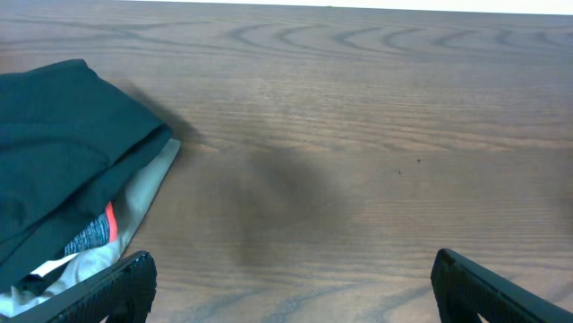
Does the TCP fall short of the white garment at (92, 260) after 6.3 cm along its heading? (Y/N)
Y

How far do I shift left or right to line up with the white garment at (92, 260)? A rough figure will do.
left 20 cm

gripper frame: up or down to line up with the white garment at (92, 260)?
down

